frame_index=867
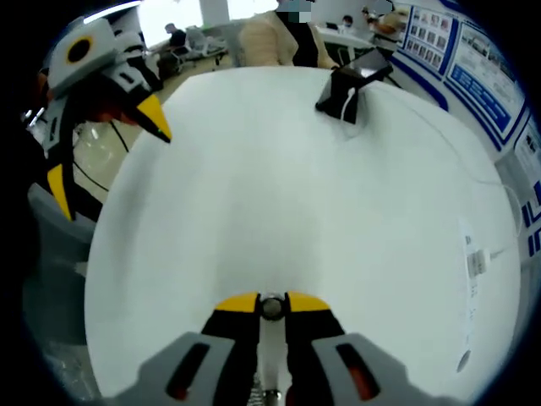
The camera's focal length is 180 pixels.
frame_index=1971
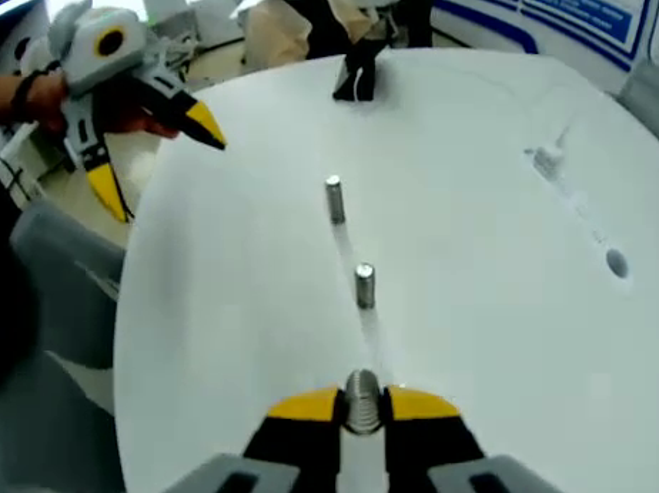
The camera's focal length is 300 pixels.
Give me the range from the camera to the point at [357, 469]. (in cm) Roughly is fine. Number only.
18

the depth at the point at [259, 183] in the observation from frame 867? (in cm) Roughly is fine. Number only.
19

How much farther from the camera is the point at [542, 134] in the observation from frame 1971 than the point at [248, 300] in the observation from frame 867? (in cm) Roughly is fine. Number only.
29

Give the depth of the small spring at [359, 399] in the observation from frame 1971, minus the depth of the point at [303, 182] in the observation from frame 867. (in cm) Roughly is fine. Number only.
-9

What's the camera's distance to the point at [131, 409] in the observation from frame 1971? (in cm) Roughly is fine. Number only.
22

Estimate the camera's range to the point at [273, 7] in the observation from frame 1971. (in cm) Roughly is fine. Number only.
73

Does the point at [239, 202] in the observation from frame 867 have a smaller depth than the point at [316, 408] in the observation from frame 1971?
No

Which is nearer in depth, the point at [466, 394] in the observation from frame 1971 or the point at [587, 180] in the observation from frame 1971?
point at [466, 394] in the observation from frame 1971

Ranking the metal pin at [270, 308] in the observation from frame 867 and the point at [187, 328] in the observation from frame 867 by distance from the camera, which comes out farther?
point at [187, 328] in the observation from frame 867

